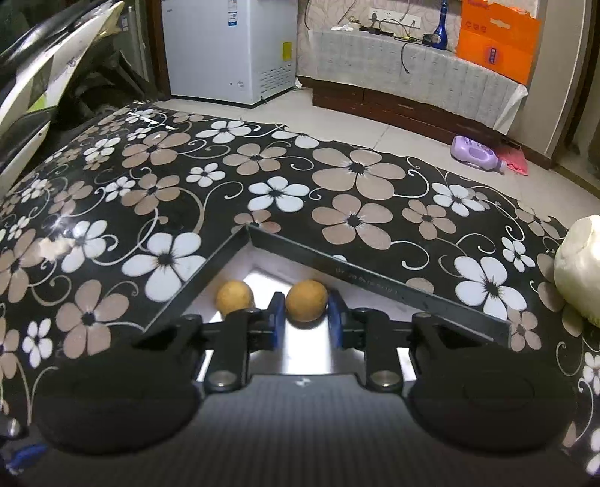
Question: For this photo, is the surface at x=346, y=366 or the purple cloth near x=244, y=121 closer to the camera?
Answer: Not found

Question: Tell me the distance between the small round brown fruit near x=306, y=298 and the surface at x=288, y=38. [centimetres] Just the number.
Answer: 197.5

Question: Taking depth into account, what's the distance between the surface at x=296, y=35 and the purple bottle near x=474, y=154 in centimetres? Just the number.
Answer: 142.9

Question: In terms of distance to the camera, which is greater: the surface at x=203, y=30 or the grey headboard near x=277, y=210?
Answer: Not found

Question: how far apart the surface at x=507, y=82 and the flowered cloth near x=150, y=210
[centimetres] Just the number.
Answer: 153.4

